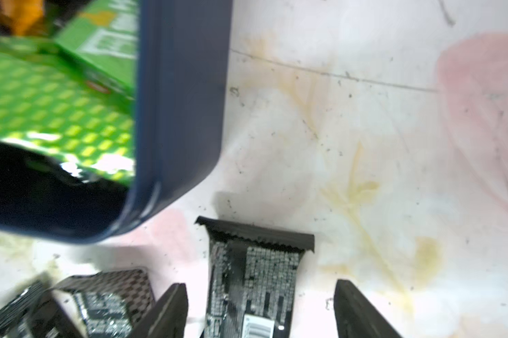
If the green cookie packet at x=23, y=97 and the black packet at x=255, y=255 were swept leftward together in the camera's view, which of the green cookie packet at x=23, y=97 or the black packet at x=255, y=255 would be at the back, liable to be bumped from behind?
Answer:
The black packet
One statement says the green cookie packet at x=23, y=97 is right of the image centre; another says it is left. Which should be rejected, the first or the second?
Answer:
The first
